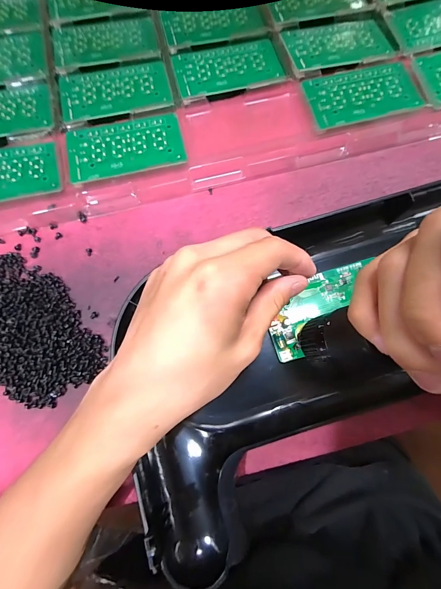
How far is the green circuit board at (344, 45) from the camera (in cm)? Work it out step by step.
Edges: (287, 52), (385, 37)
True span ~ 10.3 cm
Span in pixels = sqrt((385 - 287)**2 + (52 - 37)**2) = 99 px
Focal length ~ 300 px
Depth = focal length * true span / span in pixels = 300 * 10.3 / 99 = 31.2 cm
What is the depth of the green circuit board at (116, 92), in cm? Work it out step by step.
Edges: (60, 100), (168, 81)
True span ~ 10.9 cm
Span in pixels = sqrt((168 - 60)**2 + (100 - 81)**2) = 110 px
Depth = focal length * true span / span in pixels = 300 * 10.9 / 110 = 29.7 cm
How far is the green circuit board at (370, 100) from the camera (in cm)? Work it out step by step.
Edges: (308, 105), (414, 83)
True span ~ 10.6 cm
Span in pixels = sqrt((414 - 308)**2 + (105 - 83)**2) = 108 px
Depth = focal length * true span / span in pixels = 300 * 10.6 / 108 = 29.4 cm
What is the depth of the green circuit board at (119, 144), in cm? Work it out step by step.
Edges: (67, 159), (182, 137)
True span ~ 10.9 cm
Span in pixels = sqrt((182 - 67)**2 + (159 - 137)**2) = 117 px
Depth = focal length * true span / span in pixels = 300 * 10.9 / 117 = 27.9 cm
